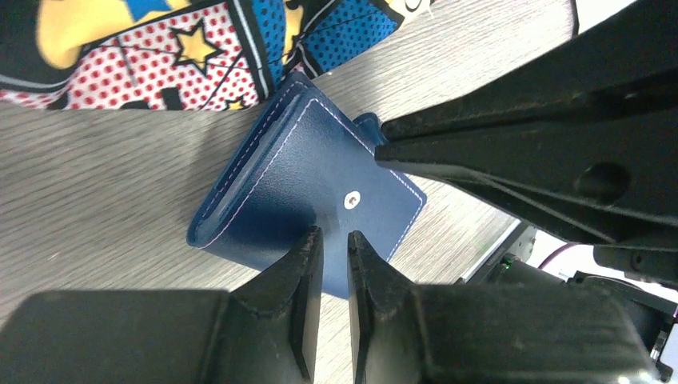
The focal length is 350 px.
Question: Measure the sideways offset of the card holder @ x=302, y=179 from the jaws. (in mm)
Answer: left 11 millimetres

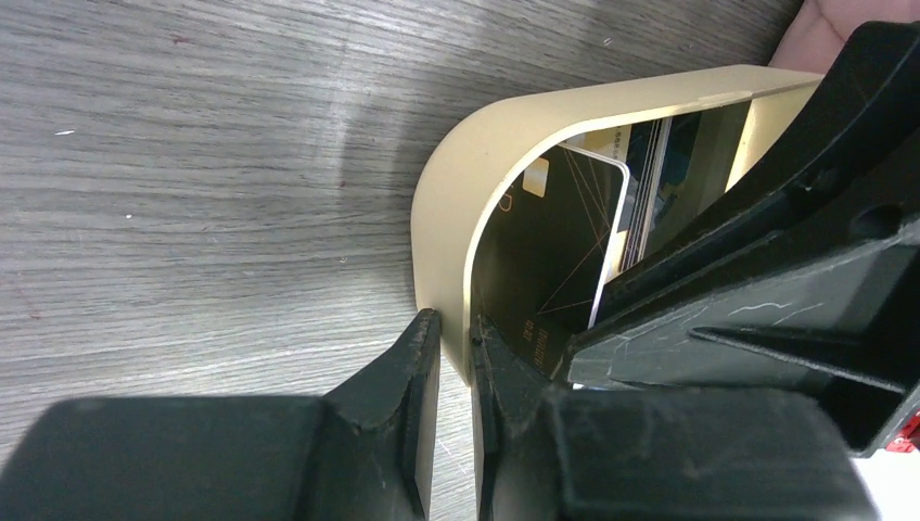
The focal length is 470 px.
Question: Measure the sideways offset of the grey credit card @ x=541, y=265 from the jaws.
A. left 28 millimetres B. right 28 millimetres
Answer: B

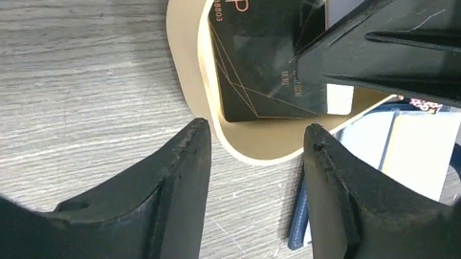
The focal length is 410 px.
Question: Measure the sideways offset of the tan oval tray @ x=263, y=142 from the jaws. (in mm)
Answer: right 3 millimetres

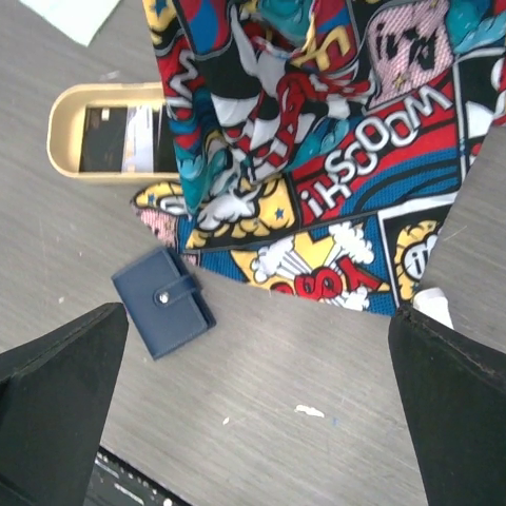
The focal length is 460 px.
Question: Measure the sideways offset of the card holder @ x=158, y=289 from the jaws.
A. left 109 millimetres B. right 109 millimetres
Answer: A

